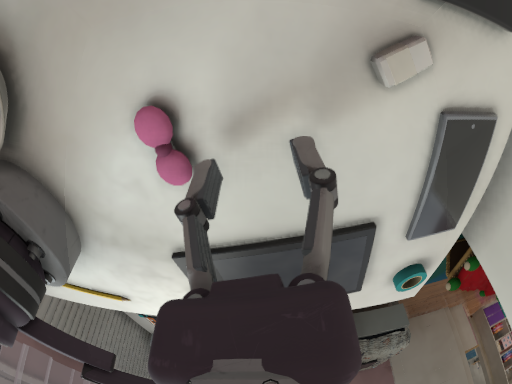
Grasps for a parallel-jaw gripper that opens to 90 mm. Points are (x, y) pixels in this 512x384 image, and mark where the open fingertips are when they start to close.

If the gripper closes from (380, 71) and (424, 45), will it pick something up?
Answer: No

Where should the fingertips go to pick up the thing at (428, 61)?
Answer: [[386, 28], [409, 88]]

